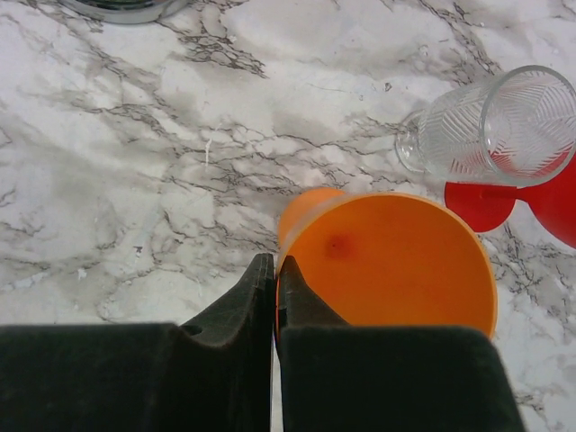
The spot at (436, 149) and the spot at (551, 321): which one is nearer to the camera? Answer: The spot at (436, 149).
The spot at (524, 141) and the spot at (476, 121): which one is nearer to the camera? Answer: The spot at (476, 121).
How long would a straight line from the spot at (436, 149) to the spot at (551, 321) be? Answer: 258 mm.
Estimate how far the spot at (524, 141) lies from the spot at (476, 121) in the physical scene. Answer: 67 mm.
